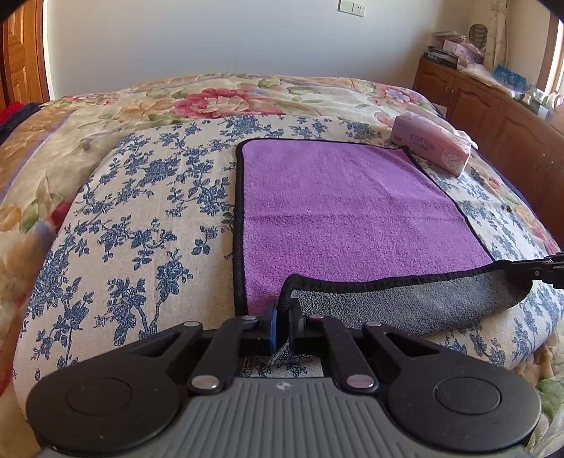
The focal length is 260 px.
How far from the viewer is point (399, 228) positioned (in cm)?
26.3

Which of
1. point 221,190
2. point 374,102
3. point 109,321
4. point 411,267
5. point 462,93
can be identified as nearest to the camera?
point 109,321

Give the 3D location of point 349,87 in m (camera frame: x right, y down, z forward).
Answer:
(0.225, -0.544, 0.778)

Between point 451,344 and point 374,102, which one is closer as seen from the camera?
point 451,344

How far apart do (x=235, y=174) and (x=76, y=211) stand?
0.204 meters

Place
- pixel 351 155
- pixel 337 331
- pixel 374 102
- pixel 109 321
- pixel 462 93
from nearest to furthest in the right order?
pixel 337 331, pixel 109 321, pixel 351 155, pixel 374 102, pixel 462 93

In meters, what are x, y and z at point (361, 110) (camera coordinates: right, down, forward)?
(0.211, -0.368, 0.637)

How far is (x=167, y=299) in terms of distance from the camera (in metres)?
0.179

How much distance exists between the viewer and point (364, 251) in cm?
23.3

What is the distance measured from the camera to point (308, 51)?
4.287 ft

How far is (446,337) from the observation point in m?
0.177

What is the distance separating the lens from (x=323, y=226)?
0.822 ft

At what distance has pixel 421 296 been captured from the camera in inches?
7.63

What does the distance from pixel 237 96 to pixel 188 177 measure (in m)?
0.449

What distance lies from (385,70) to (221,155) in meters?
1.733

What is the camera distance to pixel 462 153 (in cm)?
37.1

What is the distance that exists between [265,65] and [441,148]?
138.0 cm

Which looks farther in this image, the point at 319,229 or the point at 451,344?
the point at 319,229

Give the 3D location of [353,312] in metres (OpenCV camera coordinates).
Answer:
(0.048, 0.048, 0.174)

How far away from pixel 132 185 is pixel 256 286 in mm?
213

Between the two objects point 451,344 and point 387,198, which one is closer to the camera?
point 451,344

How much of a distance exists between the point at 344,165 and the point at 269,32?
1424mm

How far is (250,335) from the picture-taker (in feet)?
0.304
